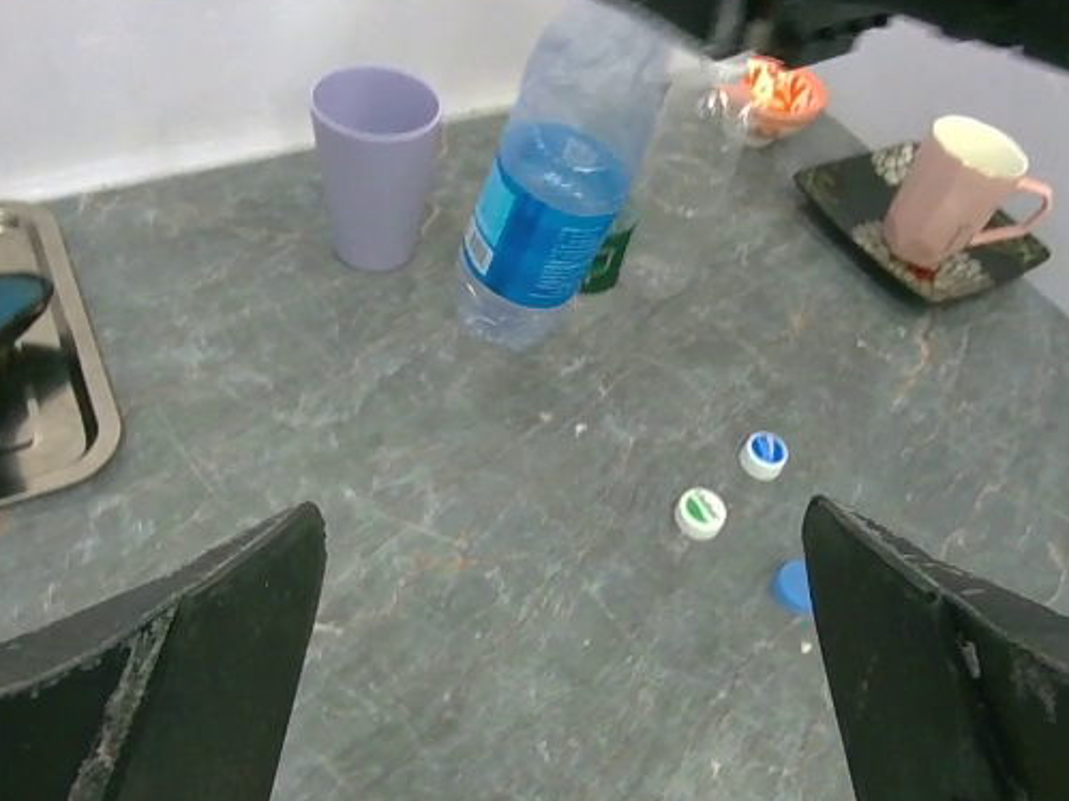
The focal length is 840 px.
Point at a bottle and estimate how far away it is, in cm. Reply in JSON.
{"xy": [583, 121], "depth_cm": 34.3}
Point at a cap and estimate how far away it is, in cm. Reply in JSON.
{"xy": [701, 512], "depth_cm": 54.2}
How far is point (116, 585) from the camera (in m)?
0.452
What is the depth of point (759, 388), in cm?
63.7
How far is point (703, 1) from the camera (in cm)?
27.3
